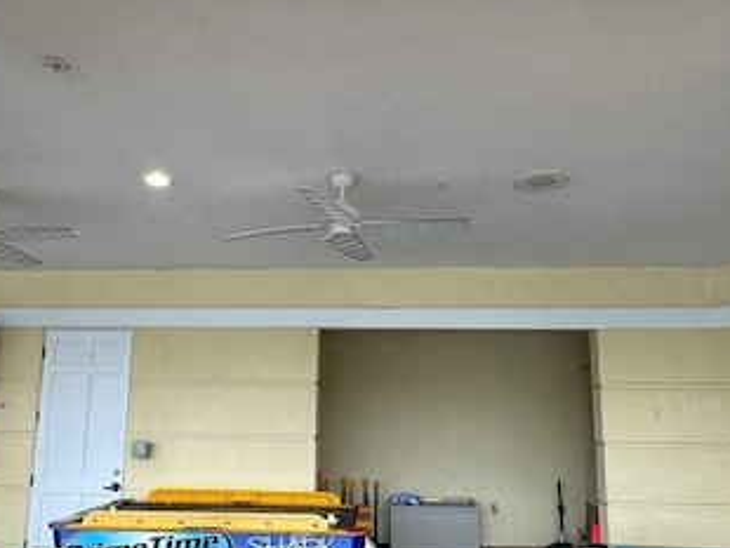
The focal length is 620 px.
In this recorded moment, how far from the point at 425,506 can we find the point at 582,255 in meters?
3.50

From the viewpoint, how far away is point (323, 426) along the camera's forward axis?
7599 mm

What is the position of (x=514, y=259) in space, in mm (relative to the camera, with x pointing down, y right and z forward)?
(-92, 1244, 5299)

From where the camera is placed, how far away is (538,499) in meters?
7.29

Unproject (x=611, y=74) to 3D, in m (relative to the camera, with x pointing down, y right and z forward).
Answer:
(-0.77, 0.95, 2.52)

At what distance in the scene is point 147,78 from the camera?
252 centimetres

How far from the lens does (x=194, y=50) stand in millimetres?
2334

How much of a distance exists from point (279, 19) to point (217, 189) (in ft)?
5.42

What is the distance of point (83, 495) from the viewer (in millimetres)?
5317

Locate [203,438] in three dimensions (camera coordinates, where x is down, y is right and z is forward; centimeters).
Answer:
(149, -146, 538)

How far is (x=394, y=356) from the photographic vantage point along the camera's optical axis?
7796 mm

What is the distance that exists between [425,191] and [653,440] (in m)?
3.21

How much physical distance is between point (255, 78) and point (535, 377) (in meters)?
6.06

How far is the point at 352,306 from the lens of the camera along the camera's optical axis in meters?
5.60

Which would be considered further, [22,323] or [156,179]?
[22,323]

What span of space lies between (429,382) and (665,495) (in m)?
3.11

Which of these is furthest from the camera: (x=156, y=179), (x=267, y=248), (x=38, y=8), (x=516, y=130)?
(x=267, y=248)

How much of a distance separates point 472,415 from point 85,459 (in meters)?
4.39

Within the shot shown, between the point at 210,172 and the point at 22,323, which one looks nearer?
the point at 210,172

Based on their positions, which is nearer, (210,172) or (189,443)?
(210,172)

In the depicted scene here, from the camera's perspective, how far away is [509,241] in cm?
475

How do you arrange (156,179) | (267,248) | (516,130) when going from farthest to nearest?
(267,248)
(156,179)
(516,130)

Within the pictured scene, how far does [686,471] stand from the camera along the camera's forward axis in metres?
5.15
